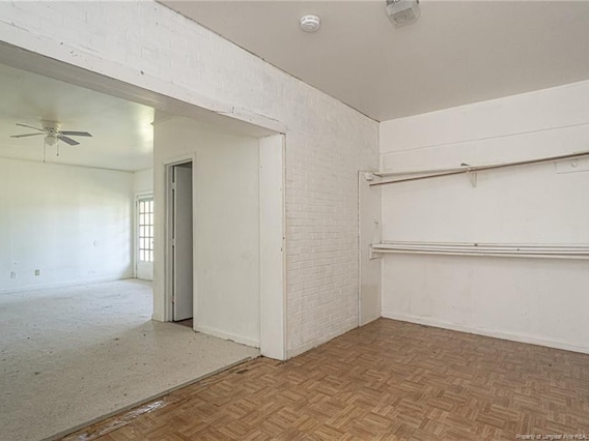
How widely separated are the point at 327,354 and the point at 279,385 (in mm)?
809

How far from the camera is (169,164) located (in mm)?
4736

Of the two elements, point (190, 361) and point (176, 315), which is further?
point (176, 315)

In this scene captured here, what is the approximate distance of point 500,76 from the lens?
11.2ft

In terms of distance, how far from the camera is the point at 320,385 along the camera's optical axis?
2.77 meters

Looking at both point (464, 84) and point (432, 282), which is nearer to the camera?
point (464, 84)

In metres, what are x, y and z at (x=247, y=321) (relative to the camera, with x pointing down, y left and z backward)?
(1.09, 0.51, -3.75)

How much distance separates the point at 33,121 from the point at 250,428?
16.8 ft

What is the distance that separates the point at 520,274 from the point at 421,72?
247cm

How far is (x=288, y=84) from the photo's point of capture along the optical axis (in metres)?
3.42

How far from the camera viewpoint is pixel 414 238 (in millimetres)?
4631

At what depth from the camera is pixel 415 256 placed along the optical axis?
463 centimetres

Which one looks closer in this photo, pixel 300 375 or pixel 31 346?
pixel 300 375

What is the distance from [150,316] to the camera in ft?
16.3

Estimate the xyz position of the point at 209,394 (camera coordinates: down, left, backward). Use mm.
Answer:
(1330, 643, -2637)

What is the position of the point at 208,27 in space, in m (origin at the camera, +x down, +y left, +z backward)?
(-1.47, 0.65, -2.62)

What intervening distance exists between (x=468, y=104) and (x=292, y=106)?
226 centimetres

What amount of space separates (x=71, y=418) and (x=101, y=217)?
23.7 ft

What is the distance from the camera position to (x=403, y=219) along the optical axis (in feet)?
15.5

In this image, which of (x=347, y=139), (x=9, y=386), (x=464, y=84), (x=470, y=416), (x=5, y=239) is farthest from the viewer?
(x=5, y=239)

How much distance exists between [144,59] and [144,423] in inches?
92.6

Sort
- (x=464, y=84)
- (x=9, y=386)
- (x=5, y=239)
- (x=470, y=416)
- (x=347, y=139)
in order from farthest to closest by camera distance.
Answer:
1. (x=5, y=239)
2. (x=347, y=139)
3. (x=464, y=84)
4. (x=9, y=386)
5. (x=470, y=416)

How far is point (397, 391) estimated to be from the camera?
2652 mm
